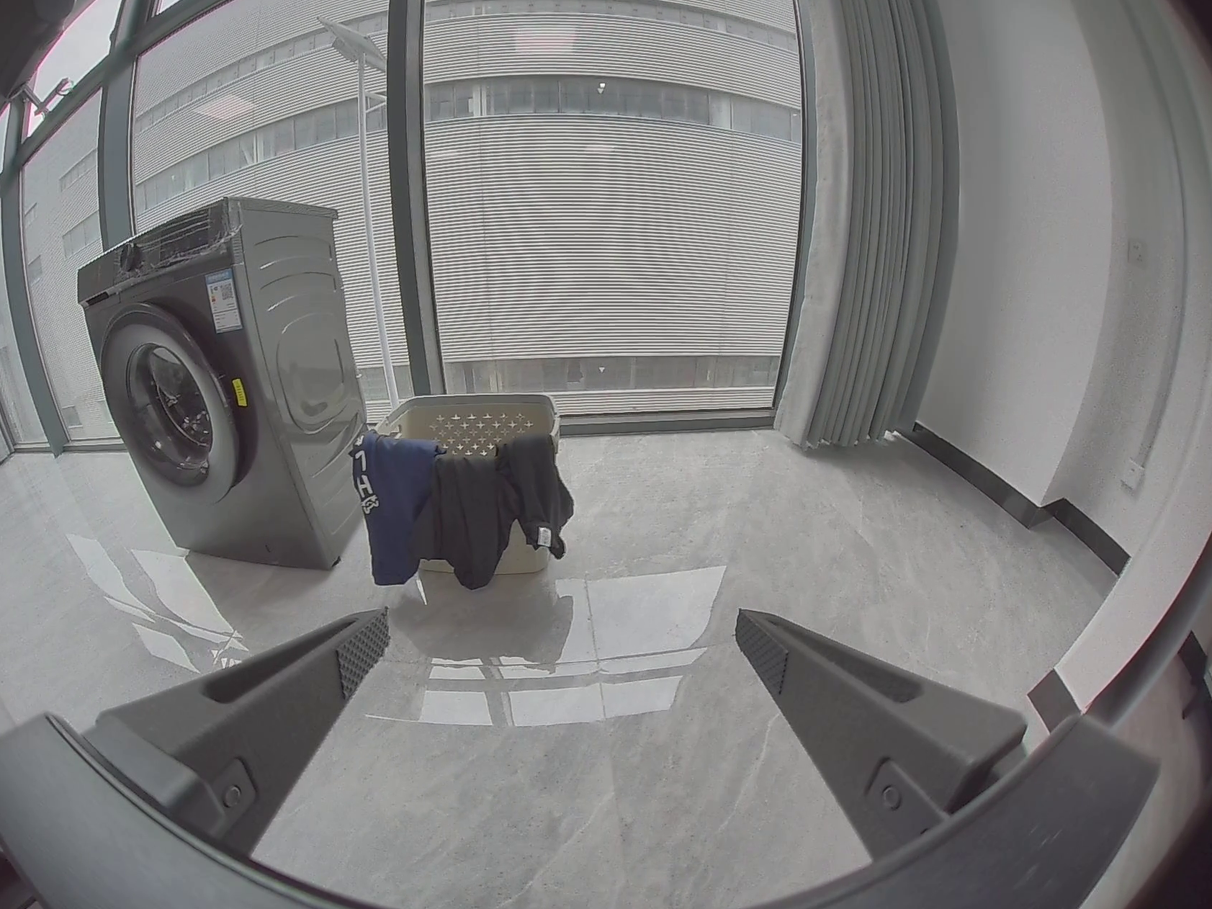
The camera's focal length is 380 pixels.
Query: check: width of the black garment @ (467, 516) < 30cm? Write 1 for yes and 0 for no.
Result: 1
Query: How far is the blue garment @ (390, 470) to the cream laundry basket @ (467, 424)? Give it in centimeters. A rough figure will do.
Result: 29cm
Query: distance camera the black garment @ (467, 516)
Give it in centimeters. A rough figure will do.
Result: 68cm
